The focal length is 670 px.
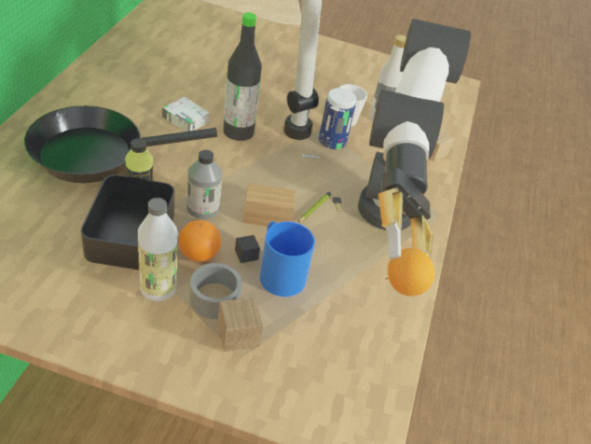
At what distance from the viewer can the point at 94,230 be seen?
4.346 feet

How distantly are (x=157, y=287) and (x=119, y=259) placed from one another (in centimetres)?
11.0

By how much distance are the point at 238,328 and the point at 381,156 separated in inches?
19.66

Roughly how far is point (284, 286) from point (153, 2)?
116.5cm

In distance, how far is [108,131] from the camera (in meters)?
1.552

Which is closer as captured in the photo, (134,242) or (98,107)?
(134,242)

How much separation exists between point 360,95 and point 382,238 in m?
0.445

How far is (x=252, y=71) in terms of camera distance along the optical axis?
1.474 meters

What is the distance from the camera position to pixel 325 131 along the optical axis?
1594 mm

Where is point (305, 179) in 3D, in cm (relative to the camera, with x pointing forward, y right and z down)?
(153.0, 2.2, -9.7)

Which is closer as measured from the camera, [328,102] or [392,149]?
[392,149]

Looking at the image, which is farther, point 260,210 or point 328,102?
point 328,102

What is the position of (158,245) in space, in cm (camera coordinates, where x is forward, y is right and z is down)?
(112.5, -23.0, 4.0)

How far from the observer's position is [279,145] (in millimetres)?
1606

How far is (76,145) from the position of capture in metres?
1.499

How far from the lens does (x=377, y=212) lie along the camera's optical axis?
1430 millimetres

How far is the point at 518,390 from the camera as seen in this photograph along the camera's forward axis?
2.185m
